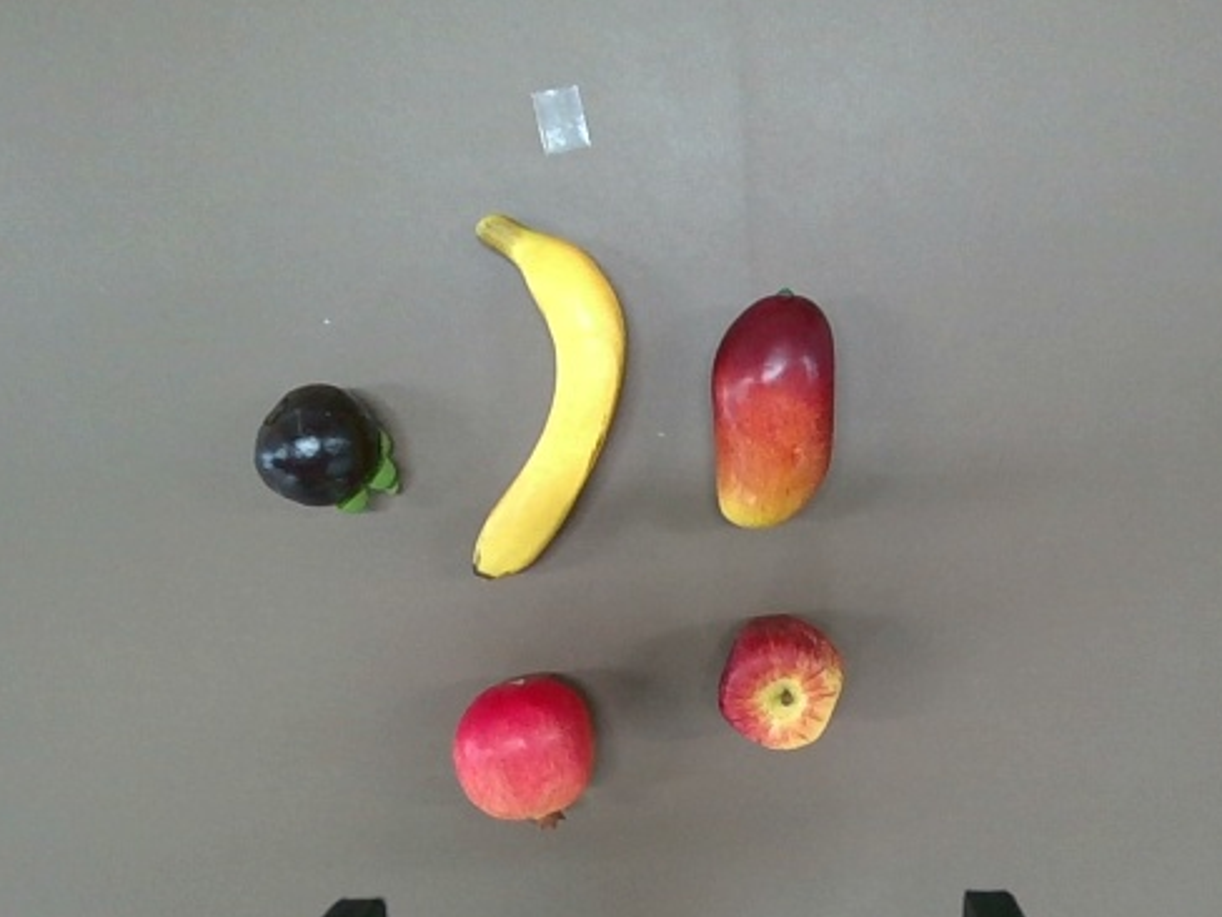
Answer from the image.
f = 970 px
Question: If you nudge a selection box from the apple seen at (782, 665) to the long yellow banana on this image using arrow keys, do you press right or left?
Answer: left

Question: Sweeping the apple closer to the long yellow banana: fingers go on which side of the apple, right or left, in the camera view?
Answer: right

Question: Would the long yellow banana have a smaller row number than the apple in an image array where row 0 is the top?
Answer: yes

